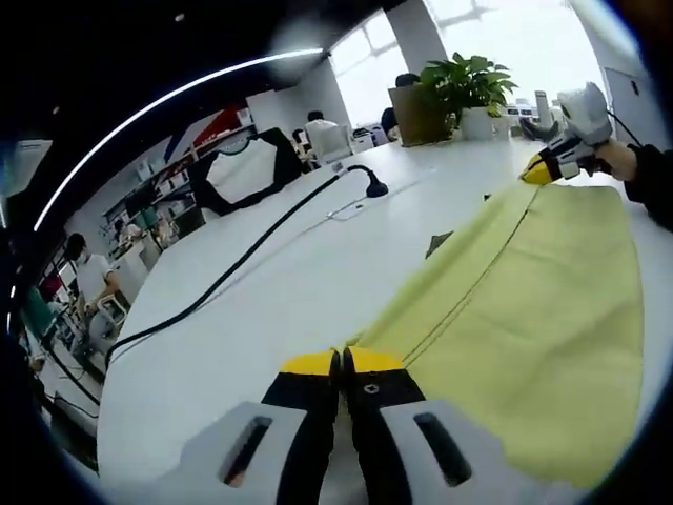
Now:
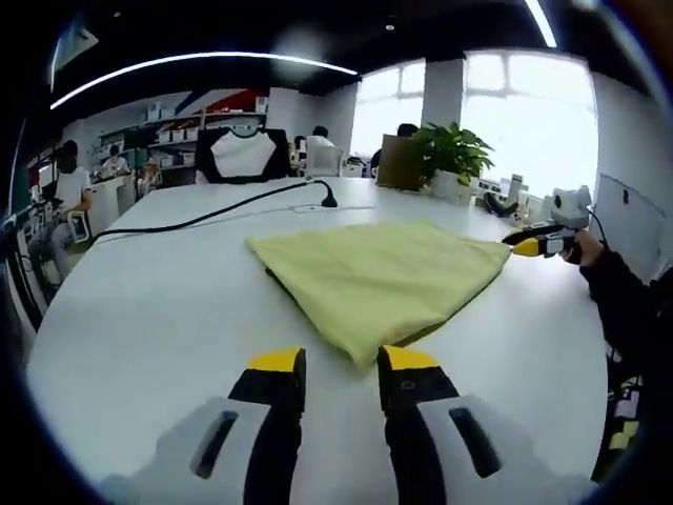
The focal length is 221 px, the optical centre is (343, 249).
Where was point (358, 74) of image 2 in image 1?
[324, 50]
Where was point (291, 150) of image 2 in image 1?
[294, 146]
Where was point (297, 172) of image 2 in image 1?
[309, 165]
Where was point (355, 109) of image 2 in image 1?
[338, 83]
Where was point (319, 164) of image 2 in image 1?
[328, 149]
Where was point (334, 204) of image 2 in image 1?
[385, 190]
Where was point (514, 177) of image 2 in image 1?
[538, 93]
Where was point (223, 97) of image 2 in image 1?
[205, 126]
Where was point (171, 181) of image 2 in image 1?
[188, 225]
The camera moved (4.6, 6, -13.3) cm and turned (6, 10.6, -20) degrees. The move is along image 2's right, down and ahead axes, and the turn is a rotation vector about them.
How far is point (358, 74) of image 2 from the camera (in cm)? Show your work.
Match in image 1: (324, 50)
Lens distortion: too large to triangulate
Estimated depth ≈ 328.5 cm
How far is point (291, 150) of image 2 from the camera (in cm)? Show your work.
Match in image 1: (294, 146)
Lens distortion: too large to triangulate
Estimated depth ≈ 291.3 cm
